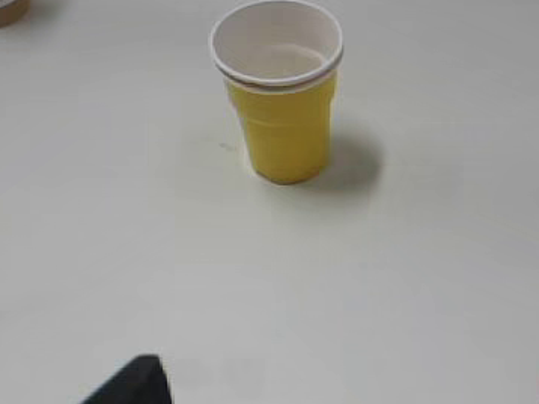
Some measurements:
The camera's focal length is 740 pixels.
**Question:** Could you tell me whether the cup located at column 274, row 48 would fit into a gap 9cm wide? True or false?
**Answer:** True

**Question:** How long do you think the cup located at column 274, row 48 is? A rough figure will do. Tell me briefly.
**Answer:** I'd say 10cm.

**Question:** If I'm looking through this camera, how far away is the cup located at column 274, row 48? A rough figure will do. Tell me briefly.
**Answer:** I'd estimate 42cm.

